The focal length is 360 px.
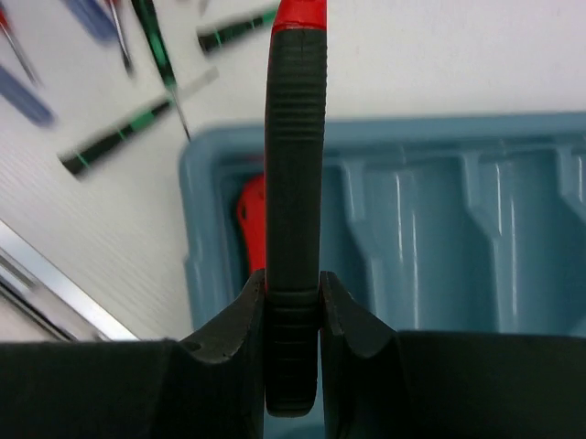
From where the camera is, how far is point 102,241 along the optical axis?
0.949 ft

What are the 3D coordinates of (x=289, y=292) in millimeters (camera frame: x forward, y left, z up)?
(108, 2, -21)

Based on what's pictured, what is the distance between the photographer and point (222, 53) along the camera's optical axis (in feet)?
1.02

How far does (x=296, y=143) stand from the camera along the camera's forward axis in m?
0.10

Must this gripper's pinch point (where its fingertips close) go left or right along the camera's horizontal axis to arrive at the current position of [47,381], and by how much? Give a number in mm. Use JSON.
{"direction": "left", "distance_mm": 20}

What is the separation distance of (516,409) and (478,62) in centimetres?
44.6

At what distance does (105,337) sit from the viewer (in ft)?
0.96

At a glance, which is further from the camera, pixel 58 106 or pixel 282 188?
pixel 58 106

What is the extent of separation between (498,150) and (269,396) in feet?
1.08

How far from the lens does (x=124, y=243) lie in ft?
0.96

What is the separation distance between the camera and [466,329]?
342mm

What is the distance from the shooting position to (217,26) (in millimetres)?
309

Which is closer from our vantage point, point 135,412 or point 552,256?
point 135,412

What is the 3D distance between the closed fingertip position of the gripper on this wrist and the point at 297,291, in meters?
0.04

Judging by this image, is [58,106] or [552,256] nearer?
[58,106]

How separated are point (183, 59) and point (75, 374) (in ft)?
1.04

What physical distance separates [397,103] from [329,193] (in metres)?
0.13

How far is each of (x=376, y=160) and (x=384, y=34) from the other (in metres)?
0.14

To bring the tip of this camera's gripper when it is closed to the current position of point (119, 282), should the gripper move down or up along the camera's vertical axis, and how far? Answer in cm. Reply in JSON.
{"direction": "down", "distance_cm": 2.6}

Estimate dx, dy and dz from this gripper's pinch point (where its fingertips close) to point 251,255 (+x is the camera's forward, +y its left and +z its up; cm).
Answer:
(14.0, 3.5, -0.4)

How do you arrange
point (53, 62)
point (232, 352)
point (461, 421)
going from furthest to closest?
1. point (53, 62)
2. point (232, 352)
3. point (461, 421)

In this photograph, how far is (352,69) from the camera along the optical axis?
348mm

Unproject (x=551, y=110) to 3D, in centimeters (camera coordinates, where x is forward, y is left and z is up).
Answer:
(42.4, -30.2, 13.3)

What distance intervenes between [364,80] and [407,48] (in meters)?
0.06

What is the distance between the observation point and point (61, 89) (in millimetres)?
277

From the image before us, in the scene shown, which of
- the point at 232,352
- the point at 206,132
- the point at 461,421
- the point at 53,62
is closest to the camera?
the point at 461,421

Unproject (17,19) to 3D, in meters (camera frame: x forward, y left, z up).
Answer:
(0.267, 0.209, 0.151)
